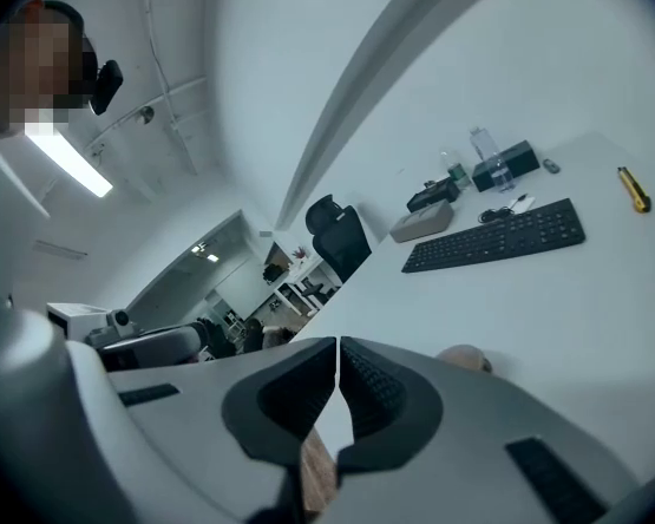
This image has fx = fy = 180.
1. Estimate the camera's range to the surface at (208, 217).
~2.619 m
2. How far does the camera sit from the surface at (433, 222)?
~0.539 m
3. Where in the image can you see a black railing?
not in the image
